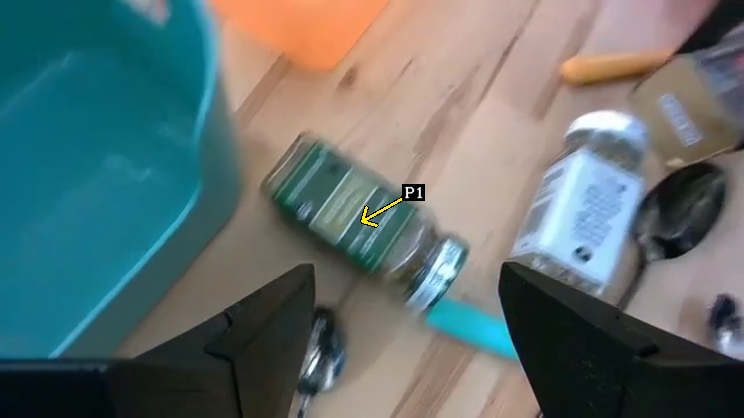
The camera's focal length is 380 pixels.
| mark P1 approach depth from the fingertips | 0.078 meters. |
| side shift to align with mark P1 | Left by 0.017 meters. |
